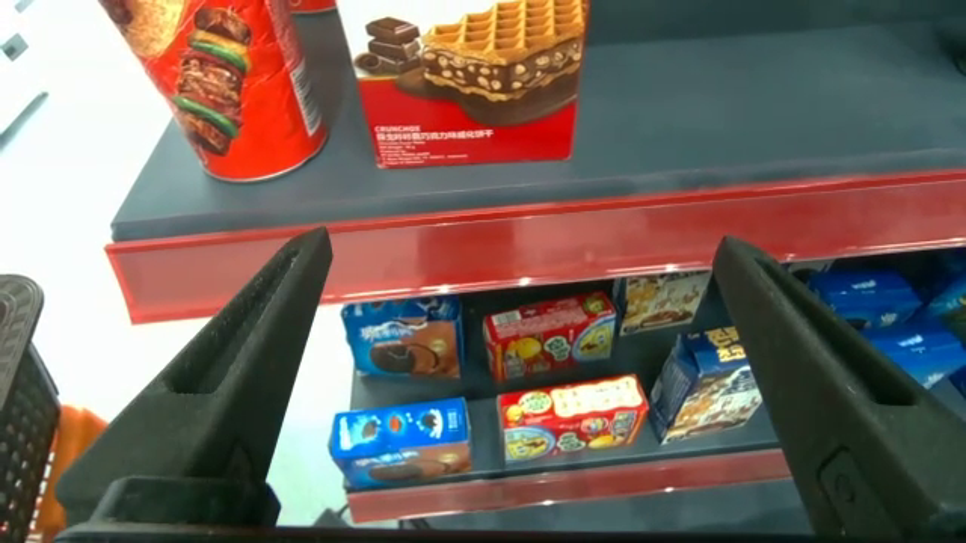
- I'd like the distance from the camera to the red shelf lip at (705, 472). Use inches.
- about 21.0 in
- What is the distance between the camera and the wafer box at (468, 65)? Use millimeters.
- about 202 mm
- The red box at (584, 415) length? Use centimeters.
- about 14.6 cm
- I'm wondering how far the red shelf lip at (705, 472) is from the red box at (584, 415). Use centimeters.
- about 17.1 cm
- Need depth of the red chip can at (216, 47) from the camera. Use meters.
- about 0.197 m
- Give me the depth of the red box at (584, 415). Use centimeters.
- about 48.2 cm
